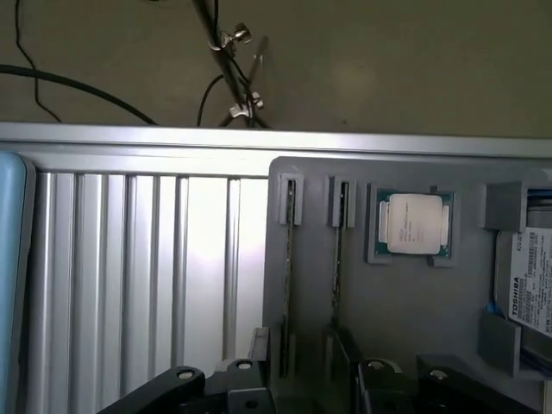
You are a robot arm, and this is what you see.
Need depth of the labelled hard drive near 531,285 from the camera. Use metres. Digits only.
0.207
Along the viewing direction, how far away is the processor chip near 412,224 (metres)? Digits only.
0.238
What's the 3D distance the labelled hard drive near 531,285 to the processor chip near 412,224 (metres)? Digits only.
0.078
